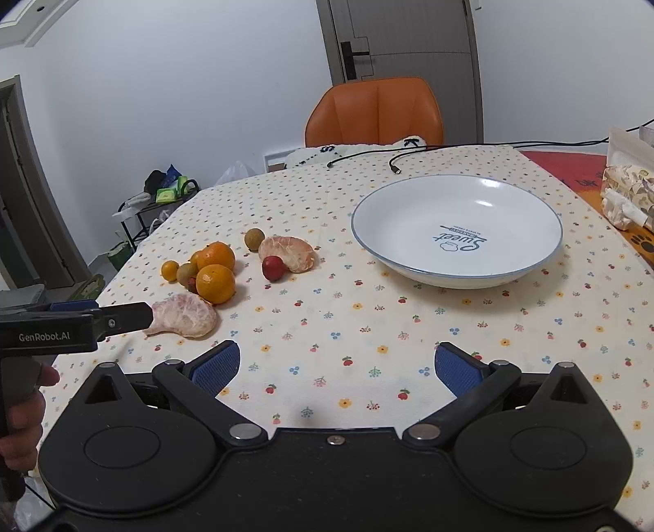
| real distance the surface at (x=476, y=64) to the white plate located at (x=457, y=233) | 67.6 in |
| the surface at (x=121, y=326) distance from lens | 6.3 in |
| camera range gap the surface at (x=468, y=185) over the surface at (x=394, y=273) | 2.3 in |
| depth at the white plate located at (x=457, y=233) | 11.8 in |
| the surface at (x=476, y=64) observed depth | 52.9 in |
| depth at the surface at (x=354, y=223) | 11.1 in |
